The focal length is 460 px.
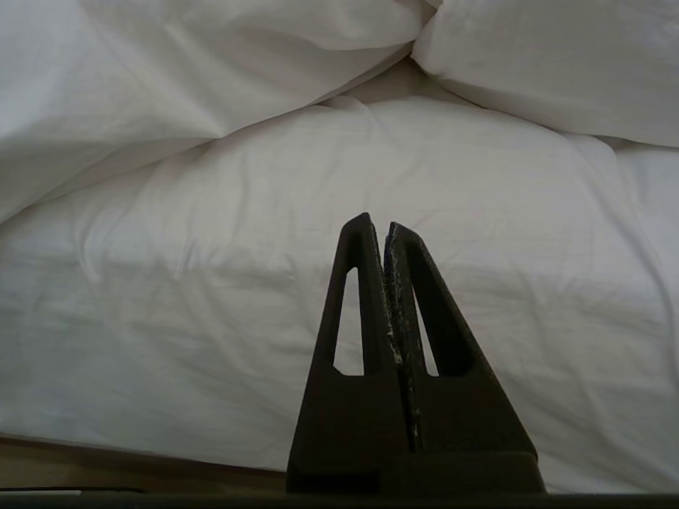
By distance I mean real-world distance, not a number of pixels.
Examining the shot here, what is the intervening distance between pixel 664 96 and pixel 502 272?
0.138 metres

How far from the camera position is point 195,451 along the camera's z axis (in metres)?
0.370

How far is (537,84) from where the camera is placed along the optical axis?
0.276 metres

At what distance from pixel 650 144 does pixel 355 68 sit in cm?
20.2

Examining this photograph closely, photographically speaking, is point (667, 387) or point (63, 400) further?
point (63, 400)

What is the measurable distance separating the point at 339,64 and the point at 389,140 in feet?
0.203

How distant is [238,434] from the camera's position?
0.346 meters

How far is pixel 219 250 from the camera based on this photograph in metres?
0.273

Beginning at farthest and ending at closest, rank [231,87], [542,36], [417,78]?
1. [417,78]
2. [231,87]
3. [542,36]

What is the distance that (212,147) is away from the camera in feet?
0.990

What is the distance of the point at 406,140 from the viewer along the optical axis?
11.45 inches

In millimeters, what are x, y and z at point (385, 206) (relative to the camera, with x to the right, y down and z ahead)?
(26, -28, 263)

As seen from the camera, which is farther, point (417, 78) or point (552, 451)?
point (417, 78)

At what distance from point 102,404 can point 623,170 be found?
0.414 metres

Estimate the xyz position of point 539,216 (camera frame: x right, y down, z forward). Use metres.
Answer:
(0.115, -0.022, 0.259)

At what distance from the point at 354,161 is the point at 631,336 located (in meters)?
0.190

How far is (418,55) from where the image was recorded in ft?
1.040

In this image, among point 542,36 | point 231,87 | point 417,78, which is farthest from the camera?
point 417,78

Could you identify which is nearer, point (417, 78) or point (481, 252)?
point (481, 252)

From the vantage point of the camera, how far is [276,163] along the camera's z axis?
288 millimetres

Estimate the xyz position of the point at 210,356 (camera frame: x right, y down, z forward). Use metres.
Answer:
(-0.085, 0.067, 0.303)

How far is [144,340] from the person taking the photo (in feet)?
1.021

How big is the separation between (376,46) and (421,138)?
66mm
